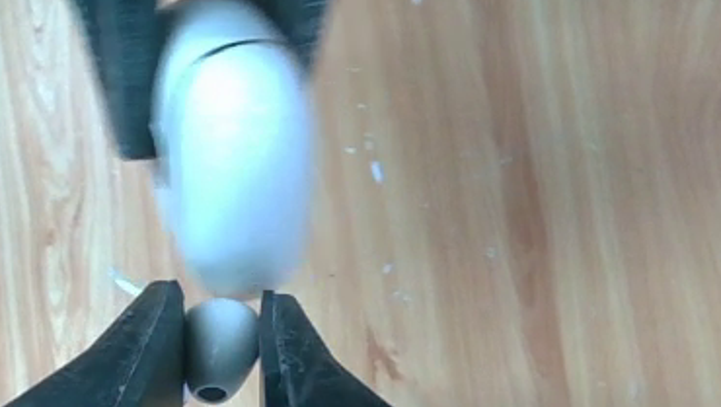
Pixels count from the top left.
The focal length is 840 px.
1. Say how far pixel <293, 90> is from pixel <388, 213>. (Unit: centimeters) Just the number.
20.7
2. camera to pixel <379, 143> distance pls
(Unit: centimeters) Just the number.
33.7
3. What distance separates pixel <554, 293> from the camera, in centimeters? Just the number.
33.6
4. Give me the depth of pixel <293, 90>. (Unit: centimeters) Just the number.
13.1
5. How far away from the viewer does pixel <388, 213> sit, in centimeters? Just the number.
33.7
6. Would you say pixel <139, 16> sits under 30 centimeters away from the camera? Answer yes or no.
yes
